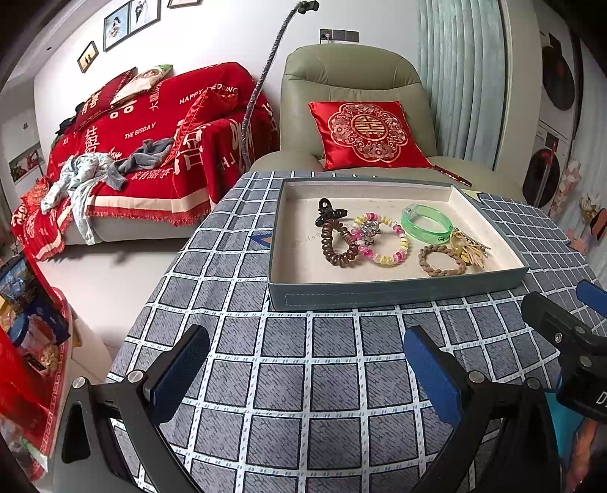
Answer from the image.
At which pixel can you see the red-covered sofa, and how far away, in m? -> (136, 120), 1.085 meters
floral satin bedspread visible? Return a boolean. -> false
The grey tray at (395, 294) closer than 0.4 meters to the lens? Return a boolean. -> true
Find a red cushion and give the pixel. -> (368, 133)
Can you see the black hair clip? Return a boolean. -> true
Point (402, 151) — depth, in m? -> The distance between the lens and point (402, 151) is 0.751 meters.
